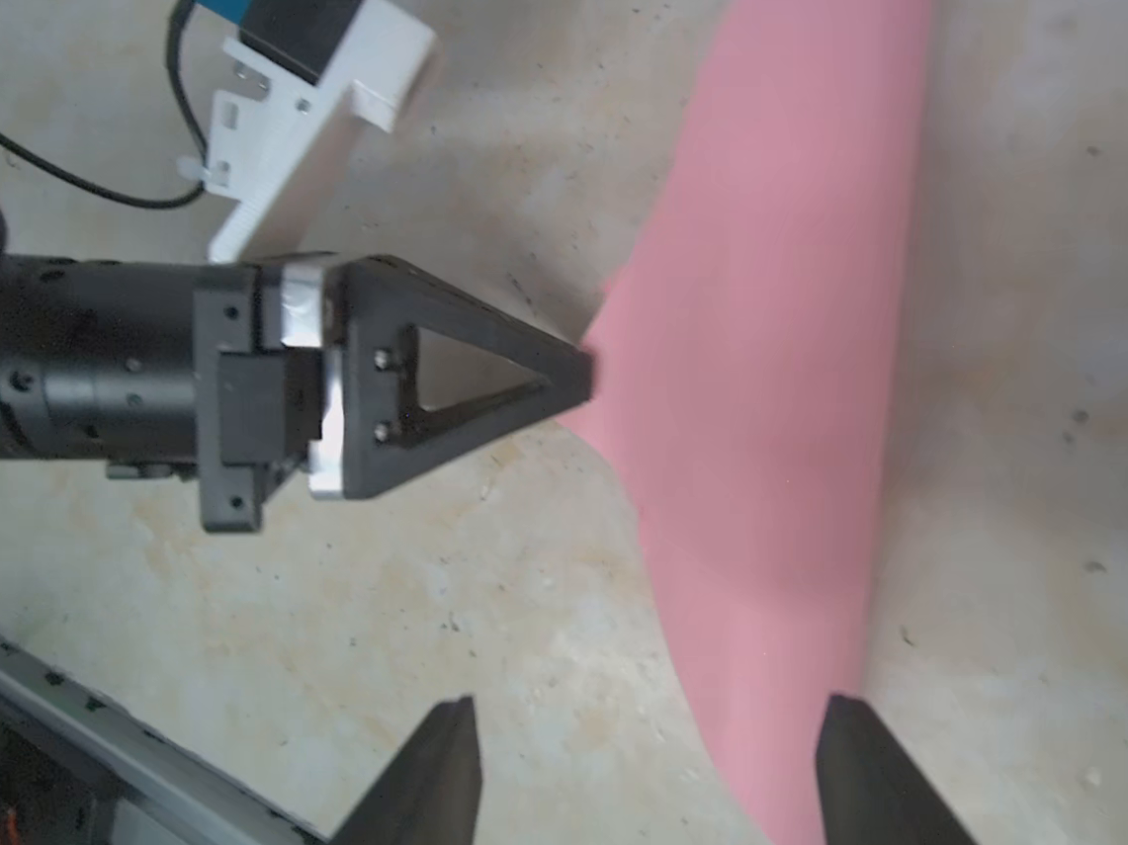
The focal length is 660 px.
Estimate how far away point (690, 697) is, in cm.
21.4
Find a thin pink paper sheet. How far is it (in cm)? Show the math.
Location: (741, 339)
Opposite edges: (596, 318), (894, 350)
Apparent size = sqrt((894 - 596)**2 + (350 - 318)**2) = 300 px
True size ~ 10.1 cm
Distance from the camera = focal length * true size / apparent size = 660 * 10.1 / 300 = 22.2 cm
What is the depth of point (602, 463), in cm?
23.5
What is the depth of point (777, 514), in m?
0.207
